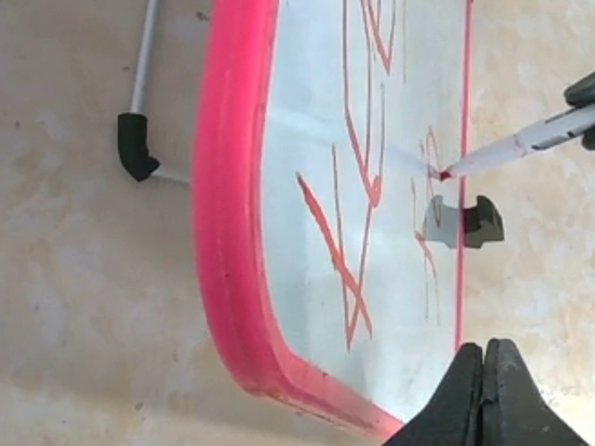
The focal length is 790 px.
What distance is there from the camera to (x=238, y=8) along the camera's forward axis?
0.10 m

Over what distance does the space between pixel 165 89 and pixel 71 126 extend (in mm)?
42

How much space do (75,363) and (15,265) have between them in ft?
0.13

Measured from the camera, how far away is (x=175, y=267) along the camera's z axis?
1.065ft

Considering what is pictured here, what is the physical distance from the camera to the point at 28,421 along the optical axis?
287 millimetres

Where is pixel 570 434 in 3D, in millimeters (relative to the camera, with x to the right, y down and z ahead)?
(33, 26, 92)

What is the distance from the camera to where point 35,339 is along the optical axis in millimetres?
295

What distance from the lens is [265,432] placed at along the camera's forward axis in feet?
1.06

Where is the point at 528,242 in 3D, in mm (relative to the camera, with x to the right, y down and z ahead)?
(127, 10, 420)

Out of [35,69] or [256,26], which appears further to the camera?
[35,69]

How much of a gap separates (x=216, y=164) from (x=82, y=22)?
0.26 metres

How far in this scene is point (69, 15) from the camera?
33.3 cm

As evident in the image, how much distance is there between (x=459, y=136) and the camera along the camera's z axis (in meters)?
0.40

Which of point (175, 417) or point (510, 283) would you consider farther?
point (510, 283)

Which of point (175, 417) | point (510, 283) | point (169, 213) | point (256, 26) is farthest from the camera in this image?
point (510, 283)

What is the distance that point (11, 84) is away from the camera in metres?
0.32

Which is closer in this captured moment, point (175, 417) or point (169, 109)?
point (175, 417)

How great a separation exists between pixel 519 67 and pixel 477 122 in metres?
0.06

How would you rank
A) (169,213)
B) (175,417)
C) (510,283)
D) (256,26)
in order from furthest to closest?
(510,283), (169,213), (175,417), (256,26)

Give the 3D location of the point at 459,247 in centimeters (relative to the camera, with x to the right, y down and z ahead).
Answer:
(7.9, 1.2, 37.5)

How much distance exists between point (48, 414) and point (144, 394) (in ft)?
0.11

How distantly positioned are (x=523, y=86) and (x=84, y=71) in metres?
0.24

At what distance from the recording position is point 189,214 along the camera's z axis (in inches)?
13.11
